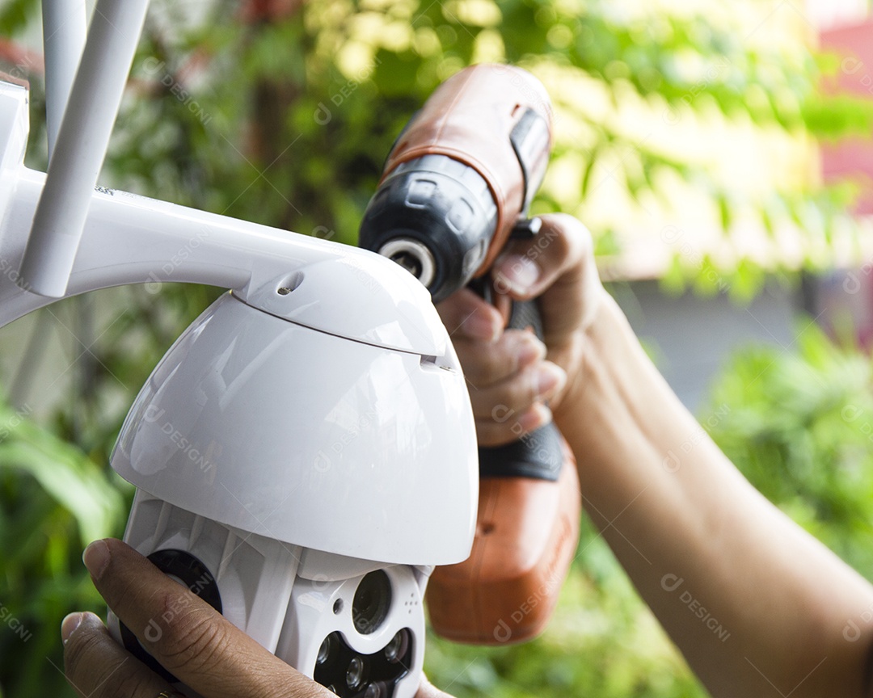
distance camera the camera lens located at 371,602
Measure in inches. 14.9 inches
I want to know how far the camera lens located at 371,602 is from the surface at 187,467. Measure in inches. 3.0 inches
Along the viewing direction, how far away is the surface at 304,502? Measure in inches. 13.3 inches
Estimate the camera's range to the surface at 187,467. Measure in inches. 13.5 inches
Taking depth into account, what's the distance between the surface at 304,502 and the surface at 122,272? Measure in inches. 3.3 inches
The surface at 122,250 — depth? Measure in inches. 13.6 inches
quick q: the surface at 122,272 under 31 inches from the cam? Yep
